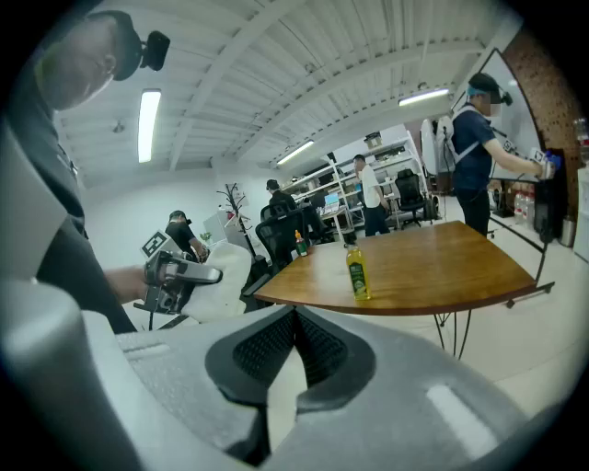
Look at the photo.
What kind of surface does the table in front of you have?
A brown wooden tabletop
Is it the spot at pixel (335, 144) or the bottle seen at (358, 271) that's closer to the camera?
The bottle seen at (358, 271)
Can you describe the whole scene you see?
I'm looking over a pair of dark, textured gripper jaws into a bright workshop or office with a white beamed ceiling and strip lights. Ahead is a table with containers on it, and several people are standing or working around the room. There are shelves and black office chairs towards the back, and a whiteboard and a brick wall on the right.
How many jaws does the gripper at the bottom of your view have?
Two
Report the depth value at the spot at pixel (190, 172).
~244 cm
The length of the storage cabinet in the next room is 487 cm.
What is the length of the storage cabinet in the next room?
487 cm
